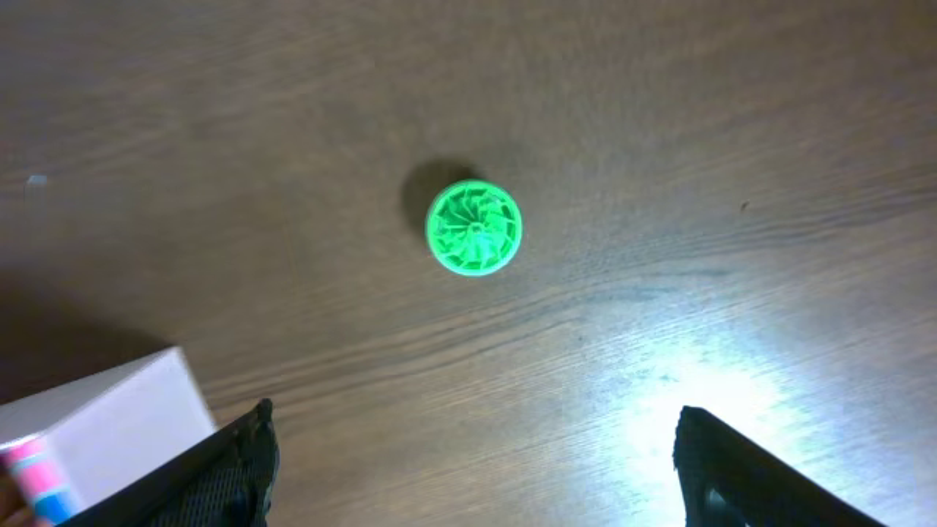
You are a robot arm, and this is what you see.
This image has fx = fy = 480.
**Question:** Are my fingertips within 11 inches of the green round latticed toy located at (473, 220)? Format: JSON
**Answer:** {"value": true}

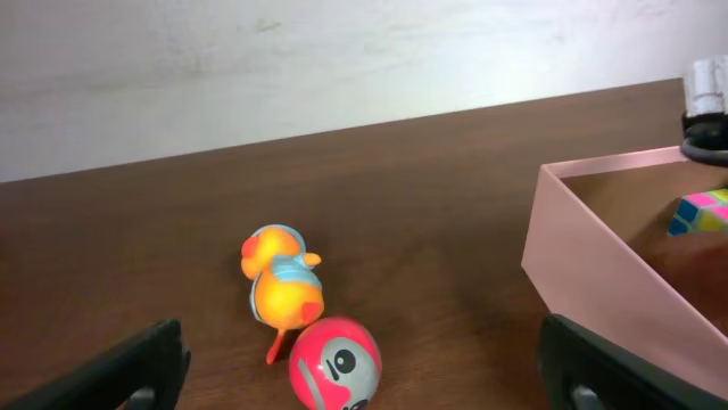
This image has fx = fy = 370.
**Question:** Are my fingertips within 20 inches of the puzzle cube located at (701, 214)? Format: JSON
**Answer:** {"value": true}

